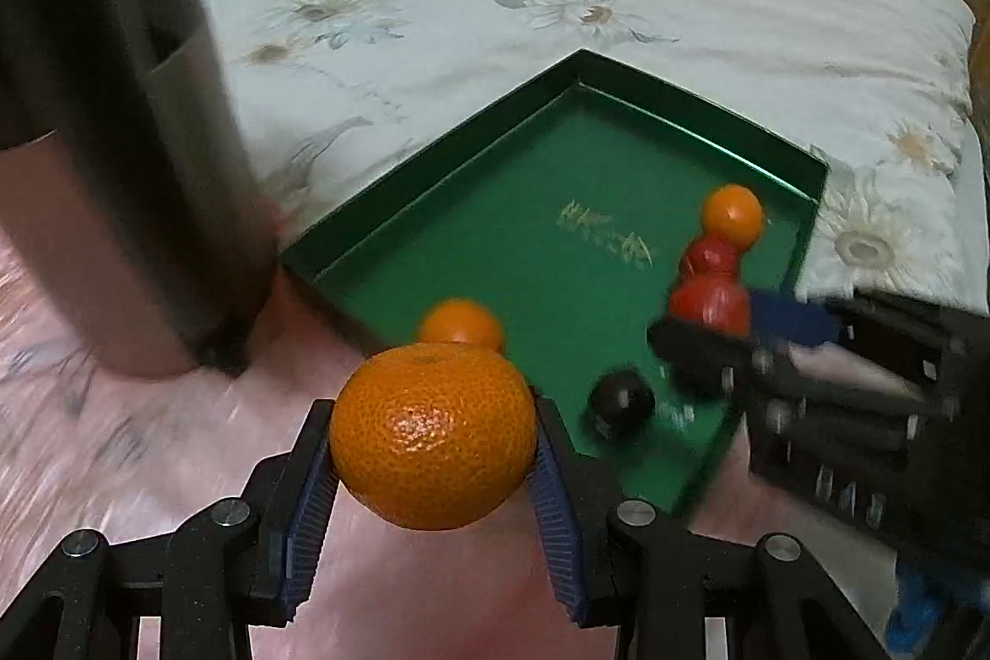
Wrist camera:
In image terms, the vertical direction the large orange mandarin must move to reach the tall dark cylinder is up.
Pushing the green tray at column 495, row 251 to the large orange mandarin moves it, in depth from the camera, closer
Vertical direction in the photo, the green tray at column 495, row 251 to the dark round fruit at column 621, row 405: down.
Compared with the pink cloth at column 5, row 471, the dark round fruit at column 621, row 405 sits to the right in the photo.
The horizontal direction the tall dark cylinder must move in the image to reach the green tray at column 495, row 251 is right.
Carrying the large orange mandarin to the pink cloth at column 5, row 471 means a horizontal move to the left in the frame.
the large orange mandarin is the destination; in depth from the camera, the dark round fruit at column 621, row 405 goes closer
